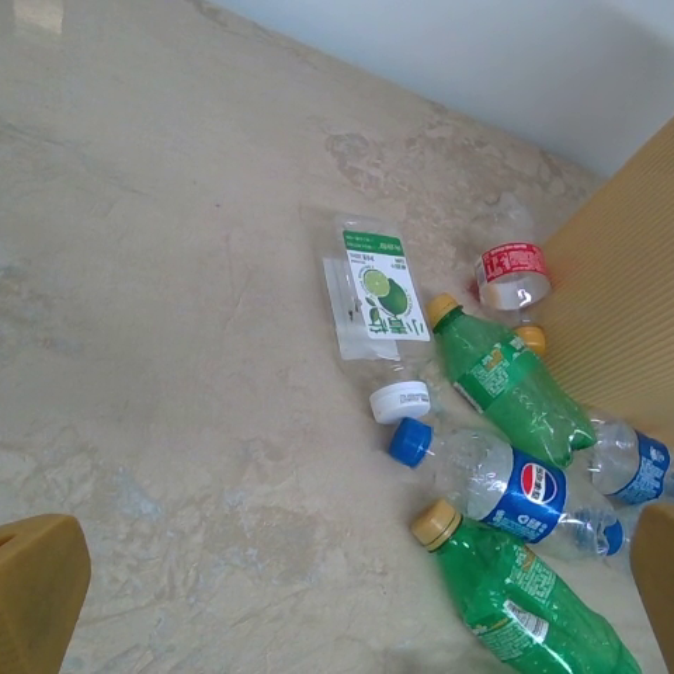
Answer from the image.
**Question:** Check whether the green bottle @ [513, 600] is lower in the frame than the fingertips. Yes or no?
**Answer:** Yes.

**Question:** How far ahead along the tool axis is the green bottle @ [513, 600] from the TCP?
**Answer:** I'd say 15.9 centimetres.

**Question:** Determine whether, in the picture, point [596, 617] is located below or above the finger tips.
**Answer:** In the picture, point [596, 617] is below the finger tips.

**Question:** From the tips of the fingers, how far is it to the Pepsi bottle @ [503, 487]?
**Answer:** It's 28.2 centimetres.

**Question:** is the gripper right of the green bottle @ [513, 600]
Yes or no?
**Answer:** no

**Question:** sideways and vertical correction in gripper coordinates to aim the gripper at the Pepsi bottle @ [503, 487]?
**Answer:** Move the gripper 9.6 centimetres right and 17.1 centimetres down.

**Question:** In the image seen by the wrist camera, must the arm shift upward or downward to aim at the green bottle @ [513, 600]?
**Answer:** That's a move down.

